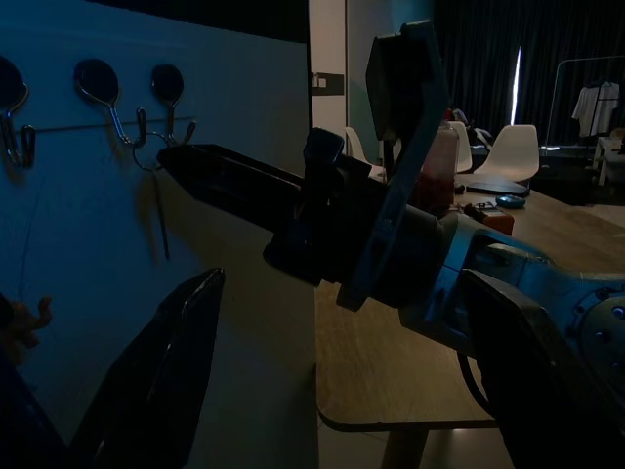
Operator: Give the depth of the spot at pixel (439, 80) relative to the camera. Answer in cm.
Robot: 14.2
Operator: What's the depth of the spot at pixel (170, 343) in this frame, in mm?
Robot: 75
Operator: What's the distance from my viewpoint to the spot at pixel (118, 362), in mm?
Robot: 73
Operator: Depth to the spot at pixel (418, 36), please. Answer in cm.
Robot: 14.0
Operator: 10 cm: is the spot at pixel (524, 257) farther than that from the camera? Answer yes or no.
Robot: Yes.
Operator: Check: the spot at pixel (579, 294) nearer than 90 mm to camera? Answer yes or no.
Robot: No.
